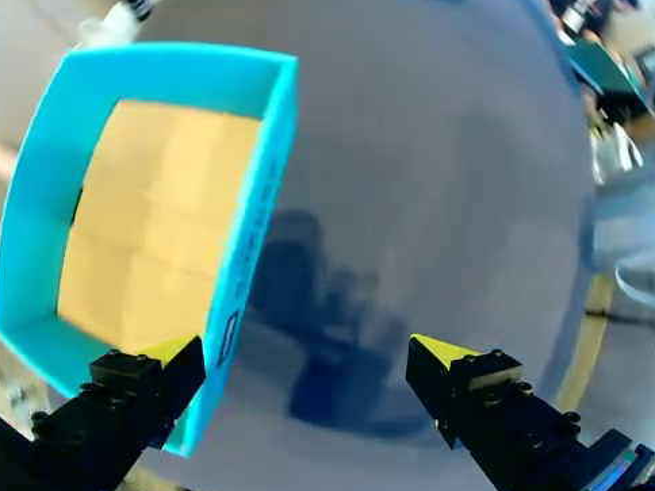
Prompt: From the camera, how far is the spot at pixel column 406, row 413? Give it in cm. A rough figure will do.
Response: The camera is 35 cm from the spot at pixel column 406, row 413.

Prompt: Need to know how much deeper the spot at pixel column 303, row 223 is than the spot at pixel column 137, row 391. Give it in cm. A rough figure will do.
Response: About 28 cm.

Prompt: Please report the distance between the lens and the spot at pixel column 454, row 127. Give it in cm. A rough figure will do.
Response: Around 38 cm.

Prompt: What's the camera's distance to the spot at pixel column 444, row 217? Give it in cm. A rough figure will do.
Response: Around 37 cm.

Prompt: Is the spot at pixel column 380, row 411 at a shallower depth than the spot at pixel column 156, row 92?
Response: No.

